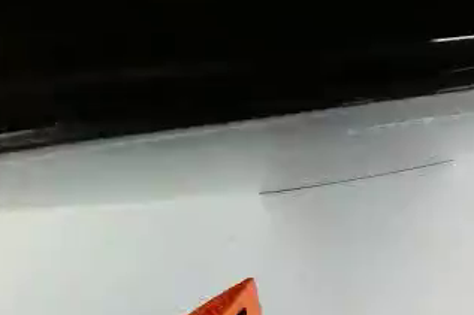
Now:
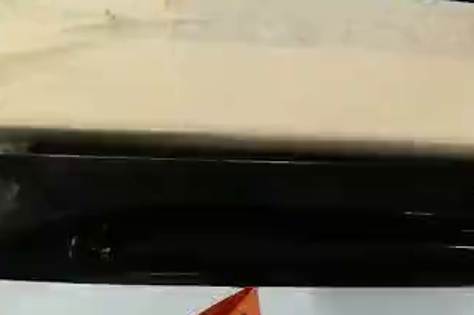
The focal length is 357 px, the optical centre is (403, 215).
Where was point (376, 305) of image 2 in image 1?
[328, 192]
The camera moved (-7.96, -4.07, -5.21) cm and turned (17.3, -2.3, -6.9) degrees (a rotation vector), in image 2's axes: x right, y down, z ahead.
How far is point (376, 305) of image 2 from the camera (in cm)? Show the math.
Match in image 1: (328, 192)
Lens distortion: small
With the camera's turn undone = (328, 192) rotated by (-17.3, 2.3, 6.9) degrees = (338, 293)
Parallax in x = 338 − 376 = -38 px
Pixels from centre = 338 − 403 = -65 px
Depth = (focal length × move right − pixels from centre × move ahead) ÷ parallax = (357 × (-7.96) − (-65) × (-5.21)) ÷ (-38) = (-2841.72 − 338.65) ÷ (-38) = -3180.37 ÷ (-38) = 83.7 cm
